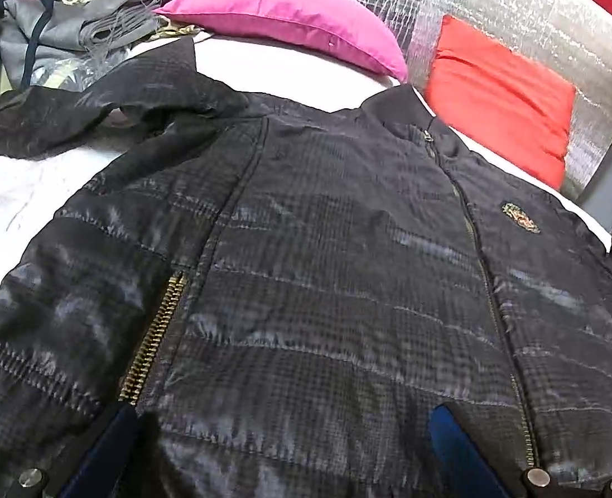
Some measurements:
Of the pink pillow at [285, 17] and the point at [342, 176], the one in front from the camera's view is the point at [342, 176].
Of the dark quilted jacket at [341, 313] and the point at [469, 229], the one in front from the camera's view is the dark quilted jacket at [341, 313].
Of the point at [444, 298] and the point at [391, 368], the one in front from the camera's view is the point at [391, 368].
Of the point at [86, 163] and the point at [298, 362], the one in front from the camera's view is the point at [298, 362].
Measured from the camera, the point at [502, 317] is 7.0 in away.
The distance separating the pink pillow at [285, 17] and the dark quilted jacket at [341, 313] is roughly 19.0 in.
Straight-line distance, the point at [342, 176] to the point at [391, 368]: 6.1 in.
